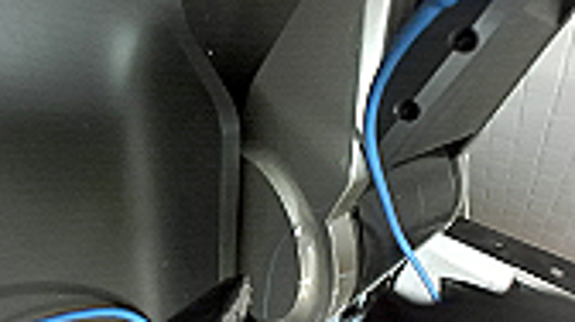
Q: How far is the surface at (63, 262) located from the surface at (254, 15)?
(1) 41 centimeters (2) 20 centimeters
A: 2
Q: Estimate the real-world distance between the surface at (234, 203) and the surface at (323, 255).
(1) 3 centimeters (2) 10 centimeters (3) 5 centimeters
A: 3
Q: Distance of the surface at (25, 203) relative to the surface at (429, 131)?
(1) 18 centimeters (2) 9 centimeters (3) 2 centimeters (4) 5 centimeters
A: 1
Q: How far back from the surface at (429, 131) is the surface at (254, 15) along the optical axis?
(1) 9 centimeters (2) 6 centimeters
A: 1
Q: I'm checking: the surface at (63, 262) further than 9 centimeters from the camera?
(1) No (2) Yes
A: 2
